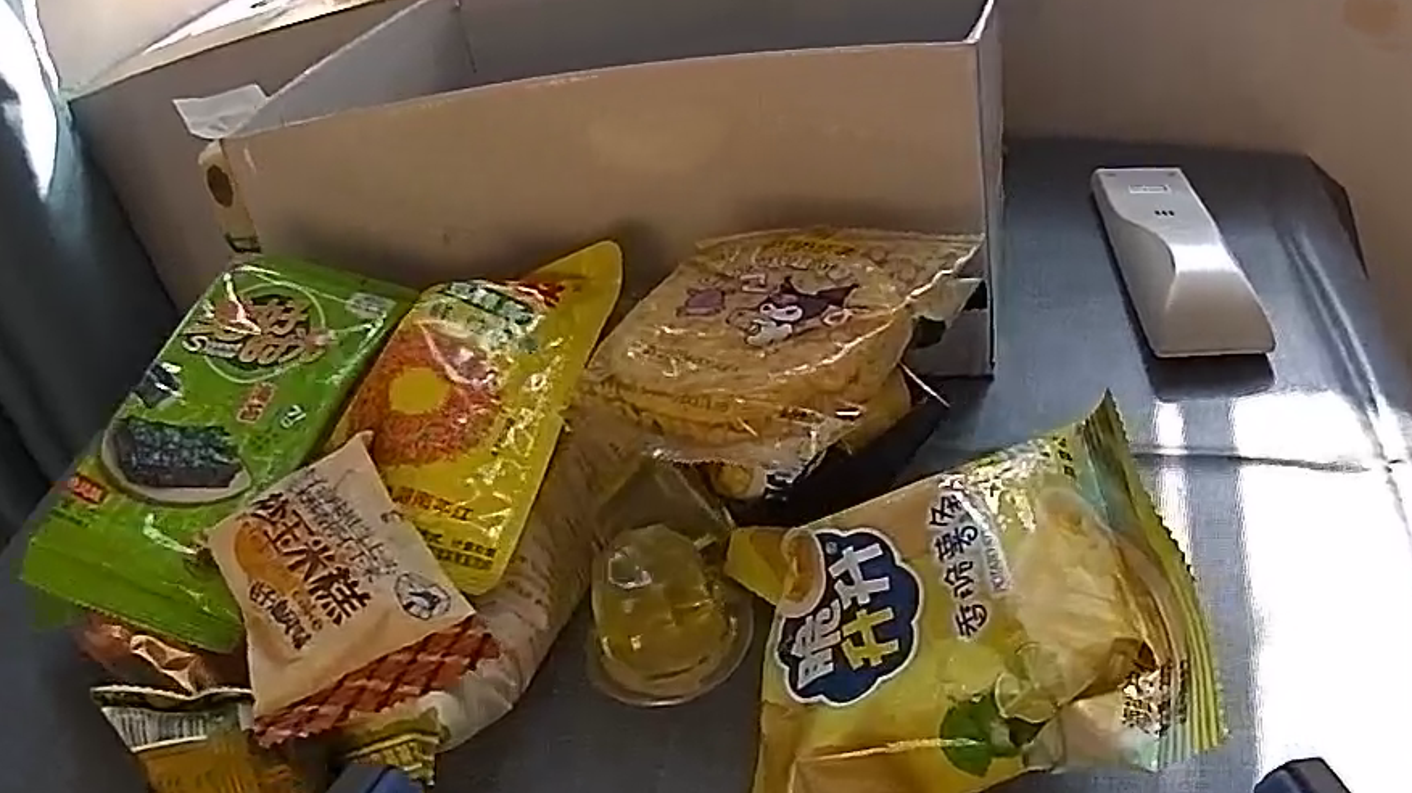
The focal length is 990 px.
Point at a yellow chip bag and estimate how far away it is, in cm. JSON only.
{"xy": [978, 644], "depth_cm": 19.7}
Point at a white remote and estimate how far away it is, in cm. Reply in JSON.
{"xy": [1177, 261], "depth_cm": 33.2}
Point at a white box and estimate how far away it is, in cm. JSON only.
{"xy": [620, 147], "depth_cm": 29.9}
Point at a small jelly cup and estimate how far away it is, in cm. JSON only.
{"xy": [672, 613], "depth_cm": 25.6}
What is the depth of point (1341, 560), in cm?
25.8
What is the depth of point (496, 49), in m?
0.48
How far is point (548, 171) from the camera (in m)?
0.31
